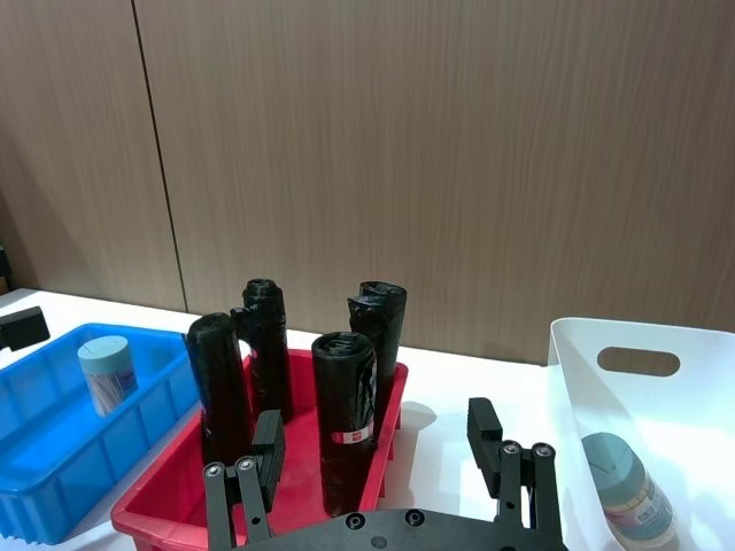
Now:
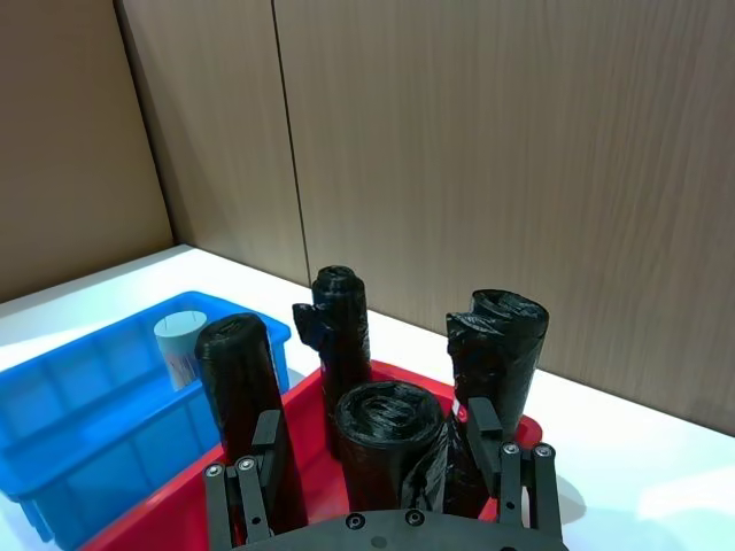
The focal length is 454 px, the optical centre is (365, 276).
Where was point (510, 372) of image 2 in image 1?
[390, 327]
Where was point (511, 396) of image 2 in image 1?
[390, 345]
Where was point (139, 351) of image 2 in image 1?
[45, 384]
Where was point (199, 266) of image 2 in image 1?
[54, 307]
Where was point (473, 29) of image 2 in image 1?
[326, 108]
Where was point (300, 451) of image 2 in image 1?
hidden
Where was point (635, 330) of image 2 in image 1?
[447, 304]
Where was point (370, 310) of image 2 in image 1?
hidden
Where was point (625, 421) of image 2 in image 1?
[448, 365]
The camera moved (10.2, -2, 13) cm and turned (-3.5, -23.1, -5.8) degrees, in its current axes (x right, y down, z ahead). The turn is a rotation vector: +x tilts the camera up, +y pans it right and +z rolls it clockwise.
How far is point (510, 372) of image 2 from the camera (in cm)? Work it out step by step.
Match in image 1: (390, 327)
Lens distortion: small
Without the rotation = (390, 327) rotated by (3.5, 23.1, 5.8) degrees = (583, 315)
Parallax in x = 583 − 510 = 73 px
Pixels from centre = 583 − 365 = 218 px
Depth = (focal length × move right − pixels from centre × move ahead) ÷ parallax = (454 × 10.2 − 218 × 13) ÷ 73 = (4630.8 − 2834) ÷ 73 = 1796.8 ÷ 73 = 24.6 cm
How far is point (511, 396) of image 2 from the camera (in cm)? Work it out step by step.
Match in image 1: (390, 345)
Lens distortion: small
Without the rotation = (390, 345) rotated by (3.5, 23.1, 5.8) degrees = (581, 335)
Parallax in x = 581 − 511 = 70 px
Pixels from centre = 581 − 365 = 216 px
Depth = (focal length × move right − pixels from centre × move ahead) ÷ parallax = (454 × 10.2 − 216 × 13) ÷ 70 = (4630.8 − 2808) ÷ 70 = 1822.8 ÷ 70 = 26.0 cm
